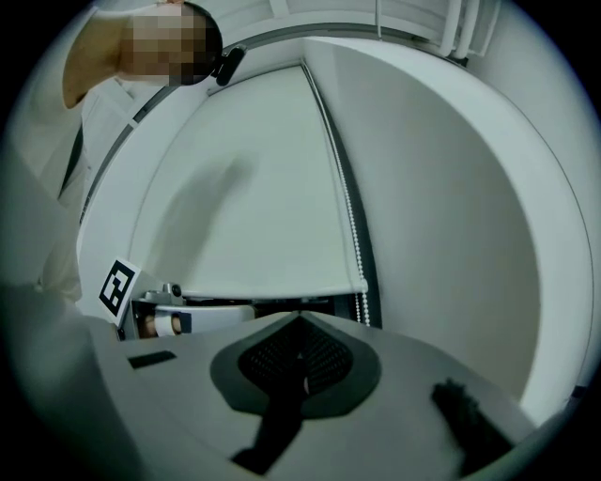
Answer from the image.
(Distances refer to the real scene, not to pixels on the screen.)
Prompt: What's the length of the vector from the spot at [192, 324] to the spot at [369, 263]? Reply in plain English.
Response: ~26.6 centimeters

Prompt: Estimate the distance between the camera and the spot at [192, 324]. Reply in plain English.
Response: 10.1 centimeters.

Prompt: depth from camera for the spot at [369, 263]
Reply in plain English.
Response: Somewhere near 24.1 centimeters.

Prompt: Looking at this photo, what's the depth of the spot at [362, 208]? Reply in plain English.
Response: About 26.9 centimeters.

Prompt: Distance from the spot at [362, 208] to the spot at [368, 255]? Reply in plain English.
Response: 9.5 centimeters

